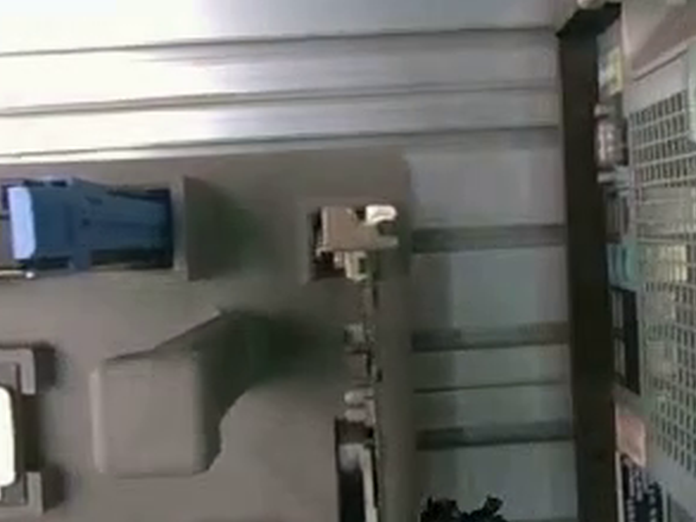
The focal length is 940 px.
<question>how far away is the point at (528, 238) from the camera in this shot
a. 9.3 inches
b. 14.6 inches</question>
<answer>b. 14.6 inches</answer>
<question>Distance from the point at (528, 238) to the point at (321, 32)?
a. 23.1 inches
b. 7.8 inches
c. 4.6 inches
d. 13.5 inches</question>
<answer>c. 4.6 inches</answer>
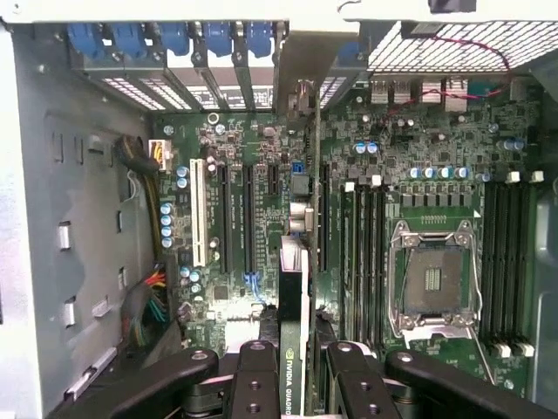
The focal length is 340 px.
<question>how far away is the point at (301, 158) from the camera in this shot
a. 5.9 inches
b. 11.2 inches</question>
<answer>b. 11.2 inches</answer>
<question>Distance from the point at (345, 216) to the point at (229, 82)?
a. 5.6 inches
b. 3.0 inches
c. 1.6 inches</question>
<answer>a. 5.6 inches</answer>
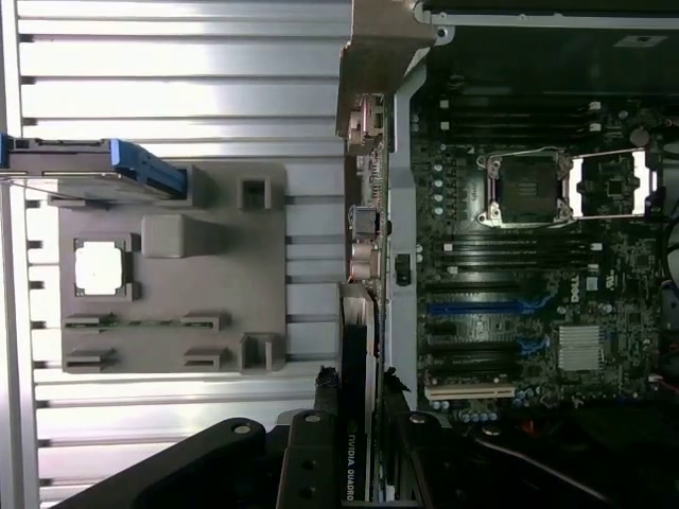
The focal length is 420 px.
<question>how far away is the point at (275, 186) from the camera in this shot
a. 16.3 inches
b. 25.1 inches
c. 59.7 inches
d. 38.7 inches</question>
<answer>a. 16.3 inches</answer>
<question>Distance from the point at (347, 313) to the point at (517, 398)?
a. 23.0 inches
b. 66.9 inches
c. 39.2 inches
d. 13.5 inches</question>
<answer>d. 13.5 inches</answer>
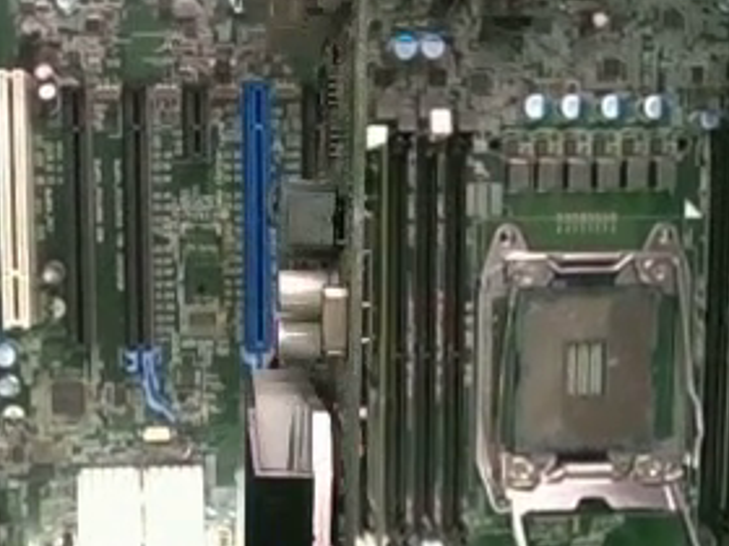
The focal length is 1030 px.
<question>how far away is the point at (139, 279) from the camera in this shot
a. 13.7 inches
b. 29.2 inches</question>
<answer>a. 13.7 inches</answer>
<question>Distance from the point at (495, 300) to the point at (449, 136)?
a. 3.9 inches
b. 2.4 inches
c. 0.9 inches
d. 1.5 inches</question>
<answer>b. 2.4 inches</answer>
